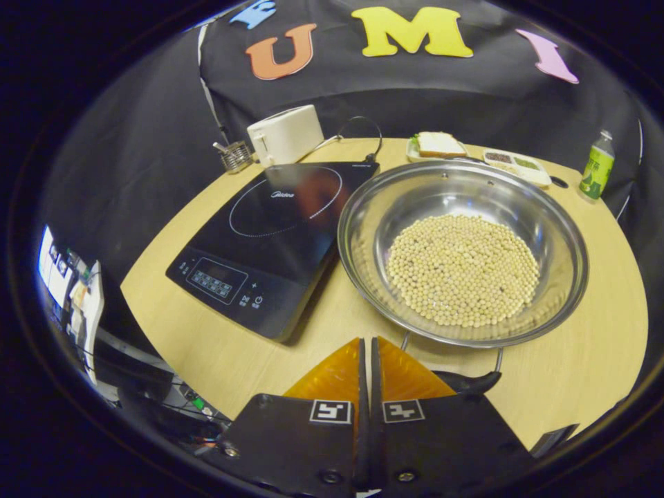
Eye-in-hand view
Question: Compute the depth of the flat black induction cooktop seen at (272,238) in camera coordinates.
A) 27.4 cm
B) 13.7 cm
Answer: A

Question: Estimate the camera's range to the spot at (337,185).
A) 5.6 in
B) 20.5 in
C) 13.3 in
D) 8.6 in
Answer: C

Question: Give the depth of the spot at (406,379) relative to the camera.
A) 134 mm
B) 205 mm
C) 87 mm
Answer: C

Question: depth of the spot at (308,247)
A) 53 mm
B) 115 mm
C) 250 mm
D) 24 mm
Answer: C

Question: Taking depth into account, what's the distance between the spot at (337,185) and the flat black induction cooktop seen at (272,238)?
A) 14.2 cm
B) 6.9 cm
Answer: A

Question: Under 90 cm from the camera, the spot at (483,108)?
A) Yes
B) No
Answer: A

